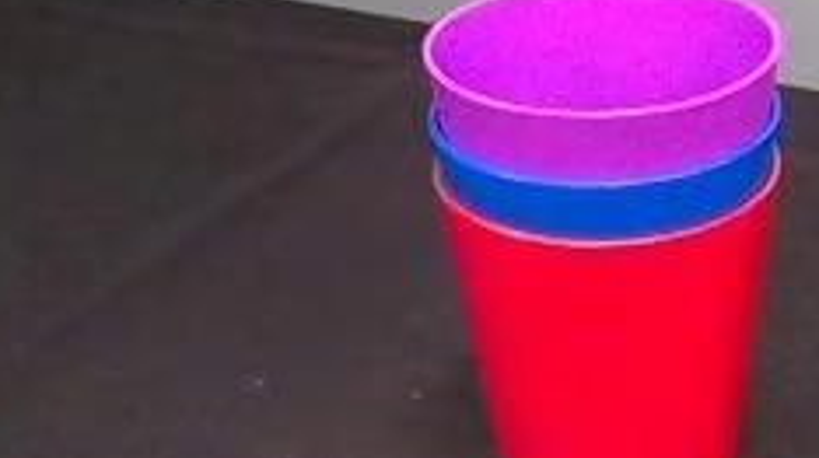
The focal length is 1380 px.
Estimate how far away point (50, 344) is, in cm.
35.4
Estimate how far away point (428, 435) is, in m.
0.313
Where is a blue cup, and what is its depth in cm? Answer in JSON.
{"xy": [509, 201], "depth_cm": 22.9}
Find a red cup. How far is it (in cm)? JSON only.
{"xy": [610, 344], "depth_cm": 23.6}
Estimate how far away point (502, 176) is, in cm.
22.8
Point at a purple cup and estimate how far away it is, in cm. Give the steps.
Location: (596, 78)
Edge pixels: (432, 76), (775, 76)
Apparent size = 775 - 432 = 343 px
Actual size ~ 6.2 cm
Distance = focal length * actual size / apparent size = 1380 * 6.2 / 343 = 24.9 cm
